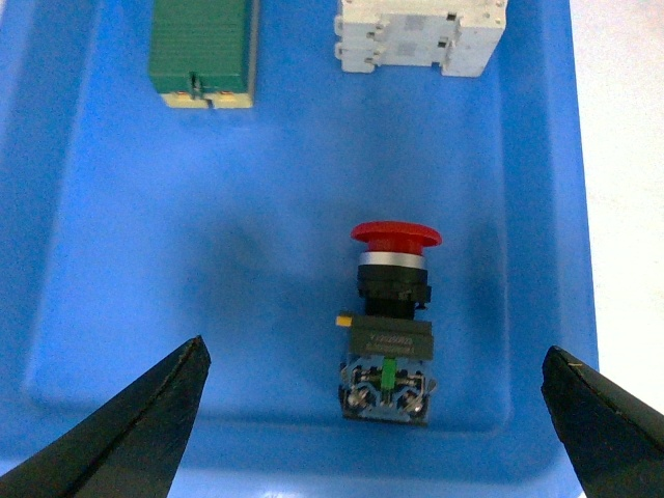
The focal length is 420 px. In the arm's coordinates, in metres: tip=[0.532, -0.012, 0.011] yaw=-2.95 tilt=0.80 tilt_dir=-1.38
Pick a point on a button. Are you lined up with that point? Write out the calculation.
Button: at (389, 312)
Going straight down, the gripper lands at: (353, 352)
Gap right in the image ≈ 0.014 m
Gap up in the image ≈ 0.015 m
Image right, in the arm's axes = (cos(yaw), sin(yaw)) = (cos(-2.95), sin(-2.95)) = (-0.982, -0.190)
Image up, in the arm's axes = (-sin(yaw), cos(yaw)) = (0.190, -0.982)
Move = gap right × image right + gap up × image up = 0.014 × (-0.982, -0.190) + 0.015 × (0.190, -0.982) = (-0.011, -0.017) m
Goal = tip + move = (0.532, -0.012) + (-0.011, -0.017) = (0.521, -0.029) m
Length of the move = √((-0.011)² + (-0.017)²) = 0.02025 m
Lined up (within 0.02 m)? 0.02025 ≥ 0.02, so no
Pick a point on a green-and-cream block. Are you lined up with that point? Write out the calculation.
Green-and-cream block: at (202, 52)
Going straight down, the gripper lands at: (353, 352)
Gap right in the image ≈ -0.067 m
Gap up in the image ≈ 0.130 m
Image right, in the arm's axes = (cos(yaw), sin(yaw)) = (cos(-2.95), sin(-2.95)) = (-0.982, -0.190)
Image up, in the arm's axes = (-sin(yaw), cos(yaw)) = (0.190, -0.982)
Move = gap right × image right + gap up × image up = -0.067 × (-0.982, -0.190) + 0.130 × (0.190, -0.982) = (0.090, -0.115) m
Goal = tip + move = (0.532, -0.012) + (0.090, -0.115) = (0.622, -0.127) m
Length of the move = √(0.090² + (-0.115)²) = 0.146 m
Lined up (within 0.02 m)? 0.146 ≥ 0.02, so no
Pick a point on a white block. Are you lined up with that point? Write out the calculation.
White block: at (419, 37)
Going straight down, the gripper lands at: (353, 352)
Gap right in the image ≈ 0.032 m
Gap up in the image ≈ 0.145 m
Image right, in the arm's axes = (cos(yaw), sin(yaw)) = (cos(-2.95), sin(-2.95)) = (-0.982, -0.190)
Image up, in the arm's axes = (-sin(yaw), cos(yaw)) = (0.190, -0.982)
Move = gap right × image right + gap up × image up = 0.032 × (-0.982, -0.190) + 0.145 × (0.190, -0.982) = (-0.004, -0.148) m
Goal = tip + move = (0.532, -0.012) + (-0.004, -0.148) = (0.528, -0.160) m
Length of the move = √((-0.004)² + (-0.148)²) = 0.148 m
Lined up (within 0.02 m)? 0.148 ≥ 0.02, so no
